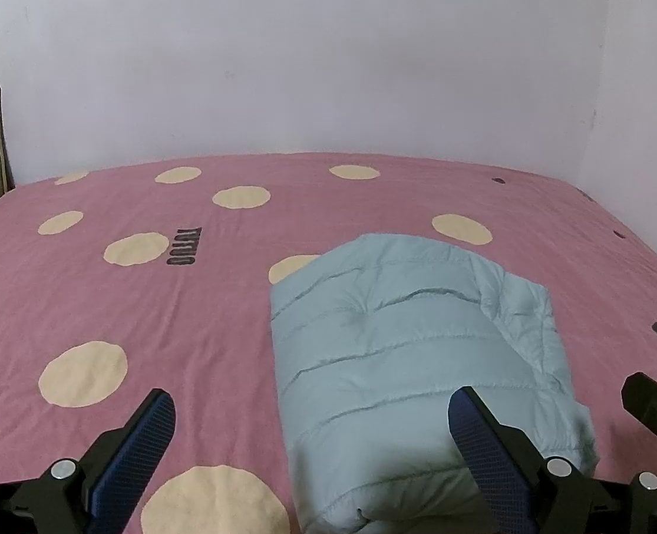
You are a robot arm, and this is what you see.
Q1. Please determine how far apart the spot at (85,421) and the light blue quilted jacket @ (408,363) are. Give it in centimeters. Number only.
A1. 27.0

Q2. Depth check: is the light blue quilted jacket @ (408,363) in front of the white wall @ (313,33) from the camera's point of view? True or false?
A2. True.

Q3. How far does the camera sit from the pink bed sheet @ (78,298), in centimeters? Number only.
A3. 37.5

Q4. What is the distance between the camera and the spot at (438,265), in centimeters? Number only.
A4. 32.4

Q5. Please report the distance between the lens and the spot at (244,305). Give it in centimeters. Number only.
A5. 39.3

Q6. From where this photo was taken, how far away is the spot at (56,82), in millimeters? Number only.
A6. 671

